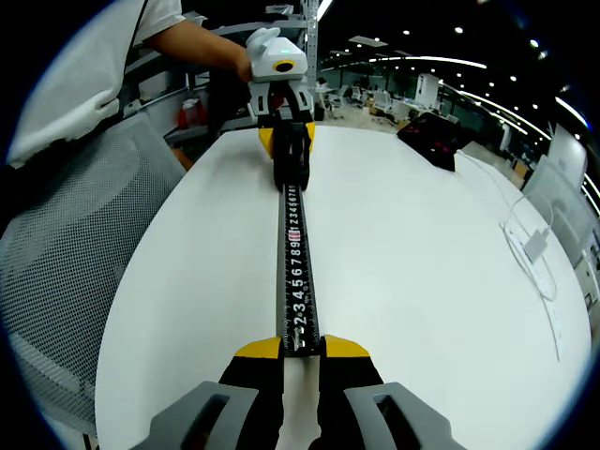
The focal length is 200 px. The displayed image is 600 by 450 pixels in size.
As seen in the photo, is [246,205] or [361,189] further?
[361,189]

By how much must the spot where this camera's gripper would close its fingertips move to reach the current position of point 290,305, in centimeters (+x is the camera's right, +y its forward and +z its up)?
(-1.2, 0.3, 1.7)

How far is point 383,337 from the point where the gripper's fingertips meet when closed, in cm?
6.0

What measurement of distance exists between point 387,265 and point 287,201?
125 mm

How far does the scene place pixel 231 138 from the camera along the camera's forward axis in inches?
17.73

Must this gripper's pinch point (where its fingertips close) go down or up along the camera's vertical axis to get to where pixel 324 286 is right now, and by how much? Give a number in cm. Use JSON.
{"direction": "up", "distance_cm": 2.2}

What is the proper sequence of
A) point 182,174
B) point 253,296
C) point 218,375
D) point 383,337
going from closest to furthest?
point 218,375 < point 383,337 < point 253,296 < point 182,174

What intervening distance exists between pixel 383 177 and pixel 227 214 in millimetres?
248

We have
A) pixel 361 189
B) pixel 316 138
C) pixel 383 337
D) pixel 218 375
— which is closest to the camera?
pixel 218 375

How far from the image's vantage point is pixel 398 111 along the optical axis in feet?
10.662

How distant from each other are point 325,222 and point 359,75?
5.610 meters

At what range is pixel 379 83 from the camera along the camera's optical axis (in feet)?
12.279

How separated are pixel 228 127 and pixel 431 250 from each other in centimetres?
108.6

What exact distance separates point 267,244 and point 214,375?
0.128 metres

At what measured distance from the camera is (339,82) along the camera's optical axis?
385.8 centimetres

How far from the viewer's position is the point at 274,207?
233 mm

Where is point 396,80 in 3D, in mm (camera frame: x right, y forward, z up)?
(2491, 3538, 4205)

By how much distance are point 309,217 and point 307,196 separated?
1.73 inches

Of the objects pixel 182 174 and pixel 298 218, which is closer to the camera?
pixel 298 218

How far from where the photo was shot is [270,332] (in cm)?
13.2

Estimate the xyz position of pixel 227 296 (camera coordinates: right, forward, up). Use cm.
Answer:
(-6.1, 15.0, -4.7)

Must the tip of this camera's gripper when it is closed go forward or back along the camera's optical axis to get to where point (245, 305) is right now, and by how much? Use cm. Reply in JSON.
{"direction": "forward", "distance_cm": 2.1}

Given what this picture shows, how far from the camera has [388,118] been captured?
3547mm

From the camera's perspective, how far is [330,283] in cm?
16.3

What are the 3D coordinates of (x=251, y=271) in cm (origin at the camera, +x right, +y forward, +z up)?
(-4.4, 16.9, -2.9)

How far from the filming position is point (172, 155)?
0.294 m
